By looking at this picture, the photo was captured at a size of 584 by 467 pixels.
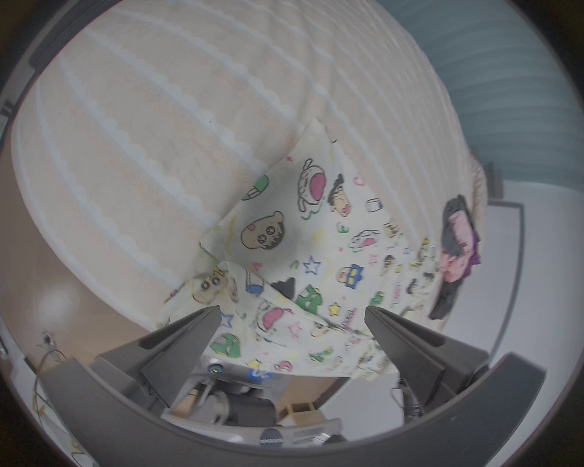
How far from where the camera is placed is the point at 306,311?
0.648 ft

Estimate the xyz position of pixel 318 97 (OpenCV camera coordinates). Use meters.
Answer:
(0.037, -0.189, 0.176)

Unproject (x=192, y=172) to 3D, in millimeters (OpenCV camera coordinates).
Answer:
(-100, -61, 138)

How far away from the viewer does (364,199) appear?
0.225 metres

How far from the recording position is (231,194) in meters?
0.157

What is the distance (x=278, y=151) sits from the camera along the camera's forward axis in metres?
0.169

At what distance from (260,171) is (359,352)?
40.5 cm

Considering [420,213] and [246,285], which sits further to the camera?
[420,213]

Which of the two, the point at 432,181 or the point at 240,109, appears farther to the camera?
the point at 432,181

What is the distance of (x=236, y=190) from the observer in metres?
0.159

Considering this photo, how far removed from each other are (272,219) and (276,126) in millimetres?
111

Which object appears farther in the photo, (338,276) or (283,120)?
(338,276)

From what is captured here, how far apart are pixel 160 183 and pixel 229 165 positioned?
7.4 cm

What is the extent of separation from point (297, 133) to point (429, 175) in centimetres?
39.6

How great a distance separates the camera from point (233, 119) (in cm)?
14.4

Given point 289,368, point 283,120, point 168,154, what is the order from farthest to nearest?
point 289,368, point 283,120, point 168,154

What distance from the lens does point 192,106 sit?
0.404 ft

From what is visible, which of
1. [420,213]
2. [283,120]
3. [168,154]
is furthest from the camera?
[420,213]

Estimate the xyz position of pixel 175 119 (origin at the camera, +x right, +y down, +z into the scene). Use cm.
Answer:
(-12.2, -11.9, 11.9)

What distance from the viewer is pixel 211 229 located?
0.153m

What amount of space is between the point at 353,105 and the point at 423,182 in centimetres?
26.5

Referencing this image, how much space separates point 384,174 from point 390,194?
0.040 metres

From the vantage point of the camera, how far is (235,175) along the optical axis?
0.156 metres
